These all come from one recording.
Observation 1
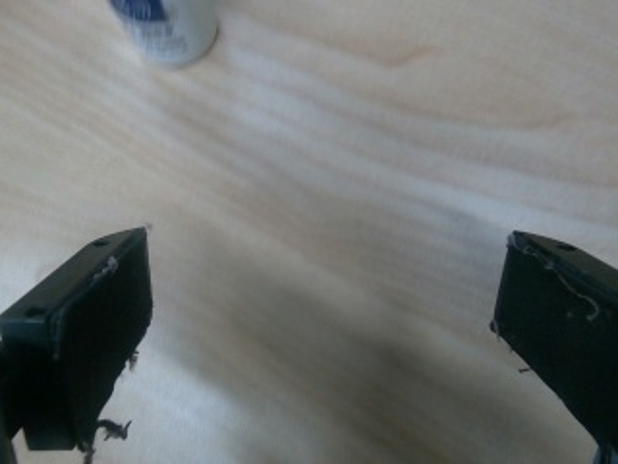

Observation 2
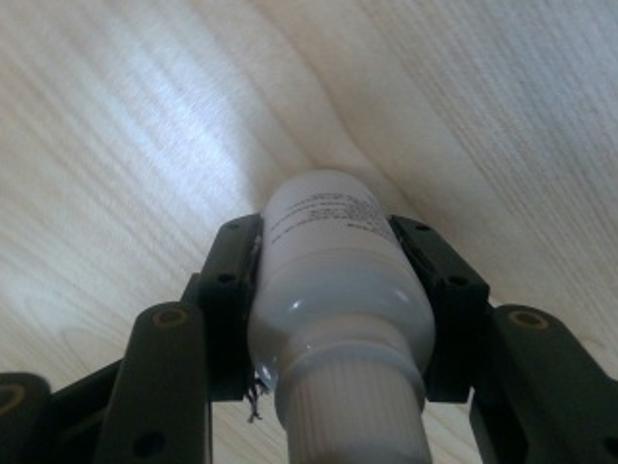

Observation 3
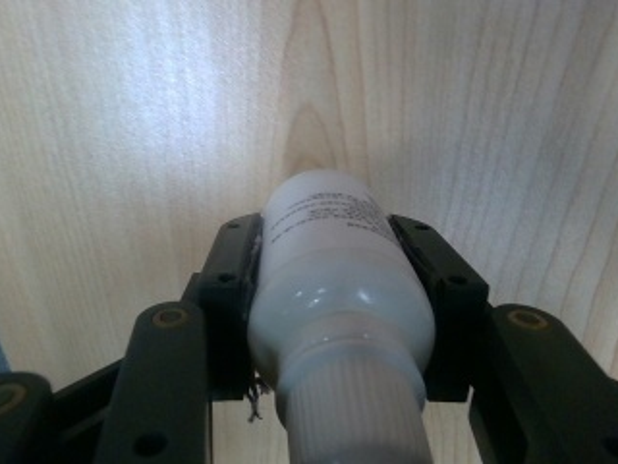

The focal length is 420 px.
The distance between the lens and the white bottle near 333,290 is 2.7 in.
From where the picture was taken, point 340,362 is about 2.4 in away.
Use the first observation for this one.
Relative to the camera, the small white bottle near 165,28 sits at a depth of 5.0 in.
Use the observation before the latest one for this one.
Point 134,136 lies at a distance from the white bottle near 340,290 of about 2.9 in.
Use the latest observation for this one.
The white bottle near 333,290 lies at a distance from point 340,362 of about 0.5 in.
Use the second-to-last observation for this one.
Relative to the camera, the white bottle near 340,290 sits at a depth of 2.7 in.
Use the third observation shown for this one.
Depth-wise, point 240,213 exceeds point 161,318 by 2.6 in.
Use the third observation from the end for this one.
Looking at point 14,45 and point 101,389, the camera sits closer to point 101,389.
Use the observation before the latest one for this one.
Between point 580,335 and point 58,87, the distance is 6.4 in.
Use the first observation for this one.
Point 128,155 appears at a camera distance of 5.4 in.
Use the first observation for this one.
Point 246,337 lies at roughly 4.9 in from the camera.
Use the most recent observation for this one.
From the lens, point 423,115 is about 4.9 in away.
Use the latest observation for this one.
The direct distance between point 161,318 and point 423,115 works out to 3.7 in.
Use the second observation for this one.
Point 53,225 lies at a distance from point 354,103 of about 3.7 in.
